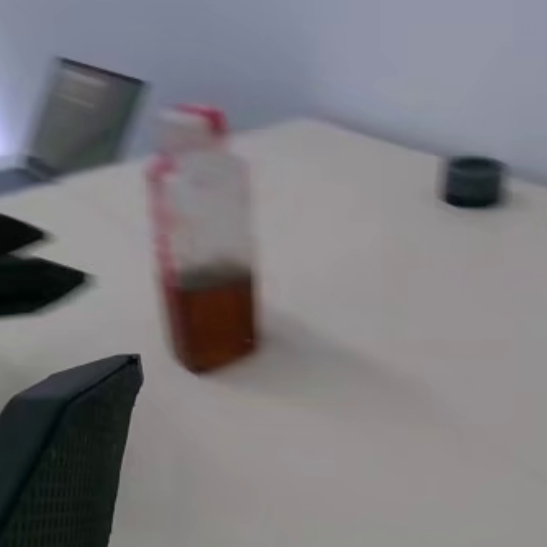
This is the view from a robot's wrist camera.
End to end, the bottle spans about 16 centimeters.
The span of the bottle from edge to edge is 5 centimeters.
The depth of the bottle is 35 centimeters.
